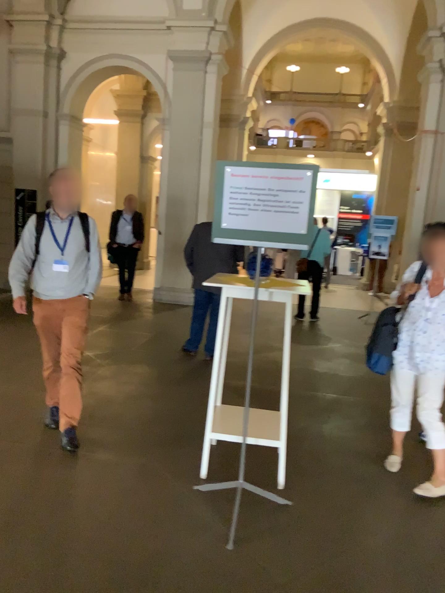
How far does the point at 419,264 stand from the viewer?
3.13 meters

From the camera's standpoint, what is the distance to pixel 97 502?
2586mm

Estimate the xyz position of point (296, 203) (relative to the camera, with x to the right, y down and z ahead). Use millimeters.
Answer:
(352, -437, 2359)

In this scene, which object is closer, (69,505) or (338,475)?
(69,505)

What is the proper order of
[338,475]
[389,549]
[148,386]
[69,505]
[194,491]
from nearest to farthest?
[389,549] < [69,505] < [194,491] < [338,475] < [148,386]

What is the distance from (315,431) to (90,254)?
209 cm

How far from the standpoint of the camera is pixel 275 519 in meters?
2.56

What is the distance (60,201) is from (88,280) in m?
0.55

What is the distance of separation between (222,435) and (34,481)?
108cm

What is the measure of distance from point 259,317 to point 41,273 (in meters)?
1.60

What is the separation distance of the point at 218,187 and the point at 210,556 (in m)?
1.73

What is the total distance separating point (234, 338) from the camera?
100 inches

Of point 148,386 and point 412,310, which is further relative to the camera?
point 148,386

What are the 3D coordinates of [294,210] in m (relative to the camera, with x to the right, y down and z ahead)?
(0.34, -0.40, 2.37)

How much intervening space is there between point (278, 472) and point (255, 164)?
67.3 inches

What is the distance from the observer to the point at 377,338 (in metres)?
3.07

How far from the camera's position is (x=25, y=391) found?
13.2 feet

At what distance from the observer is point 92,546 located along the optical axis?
2.25 m

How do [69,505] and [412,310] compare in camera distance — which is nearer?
[69,505]

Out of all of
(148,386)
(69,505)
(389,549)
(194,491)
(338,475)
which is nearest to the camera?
(389,549)

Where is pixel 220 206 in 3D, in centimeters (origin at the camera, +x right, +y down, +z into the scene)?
(-2, -44, 243)

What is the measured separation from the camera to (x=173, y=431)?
353cm

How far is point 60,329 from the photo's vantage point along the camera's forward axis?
128 inches
